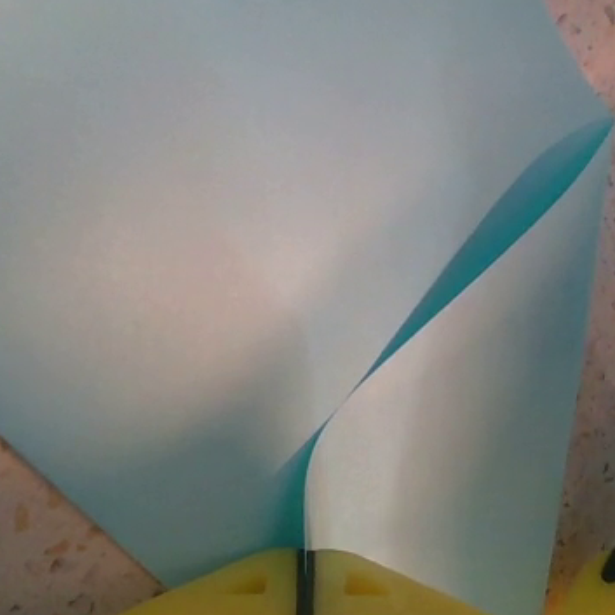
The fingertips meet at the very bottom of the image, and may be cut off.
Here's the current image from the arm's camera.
(1) Along the tool's pointing axis, how far past the tip is the light-blue paper sheet at (222,202)? Measure in cm. Digits only.
Solution: 1.3
(2) Would the tool's pointing direction hit within 2 cm of the light-blue paper sheet at (222,202)? Reply YES or NO.
Solution: NO.
